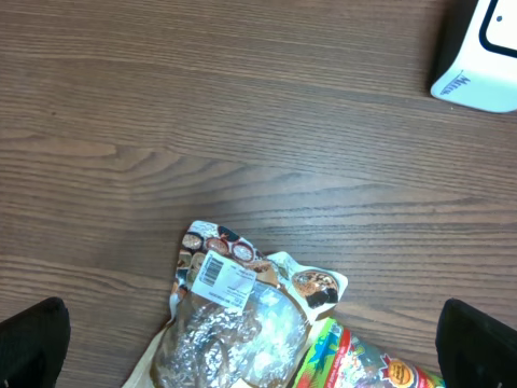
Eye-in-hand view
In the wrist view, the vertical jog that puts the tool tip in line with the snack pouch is 16.5 centimeters down.
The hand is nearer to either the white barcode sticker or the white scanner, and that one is the white barcode sticker.
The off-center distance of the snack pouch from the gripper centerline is 0.8 centimeters right.
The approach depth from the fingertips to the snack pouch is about 14.9 centimeters.
